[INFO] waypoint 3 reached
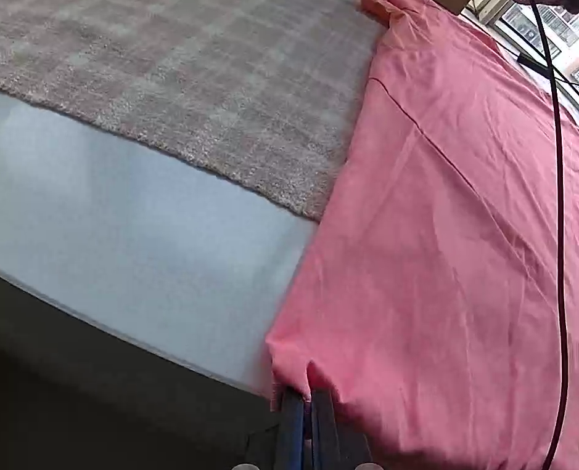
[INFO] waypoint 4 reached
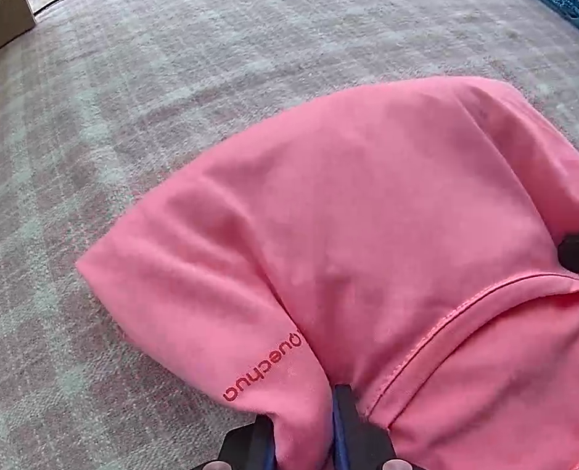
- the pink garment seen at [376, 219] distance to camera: 12.9 cm
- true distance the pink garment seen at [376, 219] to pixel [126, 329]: 9.2 cm
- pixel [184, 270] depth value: 11.5 cm
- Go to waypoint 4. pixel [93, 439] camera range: 11.4 cm
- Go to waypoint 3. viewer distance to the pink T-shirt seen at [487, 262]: 19.8 cm
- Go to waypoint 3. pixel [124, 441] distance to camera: 9.5 cm
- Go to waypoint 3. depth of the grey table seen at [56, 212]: 12.4 cm
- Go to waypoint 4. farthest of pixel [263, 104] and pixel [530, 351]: Pixel [263, 104]
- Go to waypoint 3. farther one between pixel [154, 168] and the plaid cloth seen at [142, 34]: The plaid cloth seen at [142, 34]
